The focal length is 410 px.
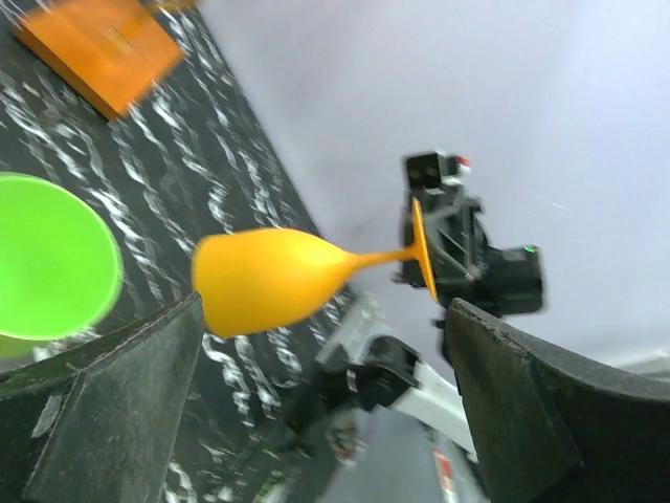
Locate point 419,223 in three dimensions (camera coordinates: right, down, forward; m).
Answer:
(0.068, -0.023, 0.306)

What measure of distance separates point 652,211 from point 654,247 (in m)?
0.062

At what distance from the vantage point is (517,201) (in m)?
0.699

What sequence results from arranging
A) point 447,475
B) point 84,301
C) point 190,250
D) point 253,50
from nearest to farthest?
point 84,301, point 190,250, point 253,50, point 447,475

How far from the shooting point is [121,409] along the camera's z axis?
91 millimetres

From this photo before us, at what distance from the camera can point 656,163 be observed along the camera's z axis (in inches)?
23.93

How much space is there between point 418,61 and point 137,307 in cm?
58.0

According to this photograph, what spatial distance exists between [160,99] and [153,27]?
10.8 cm

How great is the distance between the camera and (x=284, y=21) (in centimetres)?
74.1

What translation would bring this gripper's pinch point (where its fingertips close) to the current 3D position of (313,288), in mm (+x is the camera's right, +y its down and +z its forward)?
(-8, 6, 145)

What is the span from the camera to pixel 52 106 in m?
0.421

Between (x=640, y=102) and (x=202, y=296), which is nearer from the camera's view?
(x=202, y=296)

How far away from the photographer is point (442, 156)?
0.432m

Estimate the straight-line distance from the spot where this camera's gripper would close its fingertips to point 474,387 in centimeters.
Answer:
5.8

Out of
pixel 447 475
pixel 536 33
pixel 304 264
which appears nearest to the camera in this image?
pixel 304 264

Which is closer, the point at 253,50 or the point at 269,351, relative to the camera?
the point at 269,351

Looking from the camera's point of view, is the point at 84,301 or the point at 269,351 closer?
the point at 84,301

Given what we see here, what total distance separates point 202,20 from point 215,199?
391 millimetres

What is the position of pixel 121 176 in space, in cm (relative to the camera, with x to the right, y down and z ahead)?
(-23.2, -8.8, 46.0)

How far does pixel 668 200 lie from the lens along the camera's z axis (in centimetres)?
61.9

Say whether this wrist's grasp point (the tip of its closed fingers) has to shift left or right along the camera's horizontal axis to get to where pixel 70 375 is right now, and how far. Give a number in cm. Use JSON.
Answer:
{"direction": "left", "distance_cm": 4.6}

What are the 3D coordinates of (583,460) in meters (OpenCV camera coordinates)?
(0.042, 0.034, 0.067)

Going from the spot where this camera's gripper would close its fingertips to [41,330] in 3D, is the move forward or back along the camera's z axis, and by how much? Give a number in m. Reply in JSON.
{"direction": "forward", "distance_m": 0.064}

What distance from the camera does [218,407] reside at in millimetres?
451

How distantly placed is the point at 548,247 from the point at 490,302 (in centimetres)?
33.0

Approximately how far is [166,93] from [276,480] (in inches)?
20.95

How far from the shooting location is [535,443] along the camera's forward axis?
0.082 meters
